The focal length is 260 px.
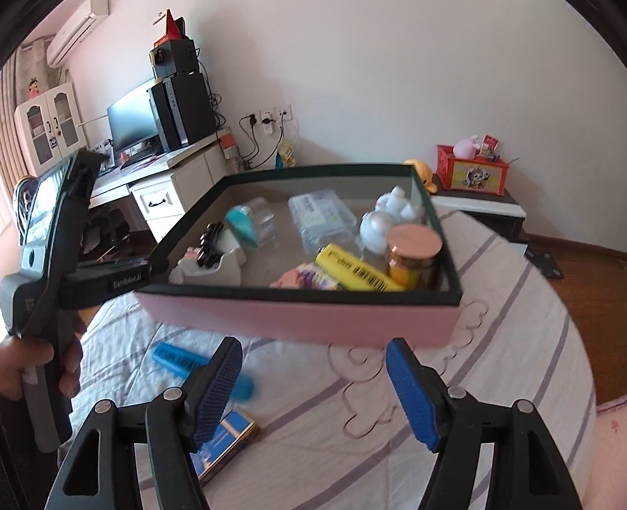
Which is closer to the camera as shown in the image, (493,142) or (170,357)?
(170,357)

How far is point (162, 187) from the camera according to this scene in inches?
37.87

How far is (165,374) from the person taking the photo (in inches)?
7.14

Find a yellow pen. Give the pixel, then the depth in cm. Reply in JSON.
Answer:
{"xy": [357, 269], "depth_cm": 20.4}

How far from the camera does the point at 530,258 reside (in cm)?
115.7

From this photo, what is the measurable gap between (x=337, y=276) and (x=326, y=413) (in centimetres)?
10.4

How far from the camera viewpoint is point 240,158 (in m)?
1.332

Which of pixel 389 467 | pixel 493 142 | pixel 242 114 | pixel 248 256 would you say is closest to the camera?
pixel 389 467

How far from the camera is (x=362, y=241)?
26.0cm

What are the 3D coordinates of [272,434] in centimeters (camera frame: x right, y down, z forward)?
(-2.8, 11.7, 14.0)

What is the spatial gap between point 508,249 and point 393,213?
15.6 centimetres

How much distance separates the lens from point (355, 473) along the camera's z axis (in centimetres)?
11.2

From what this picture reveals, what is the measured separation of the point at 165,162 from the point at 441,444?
3.743 feet

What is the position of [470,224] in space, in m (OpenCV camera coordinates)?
(0.202, -0.044, 0.291)

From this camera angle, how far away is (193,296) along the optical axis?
0.189m

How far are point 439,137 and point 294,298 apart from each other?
1314mm

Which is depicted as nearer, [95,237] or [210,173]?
[210,173]

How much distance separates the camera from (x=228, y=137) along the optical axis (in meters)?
1.241
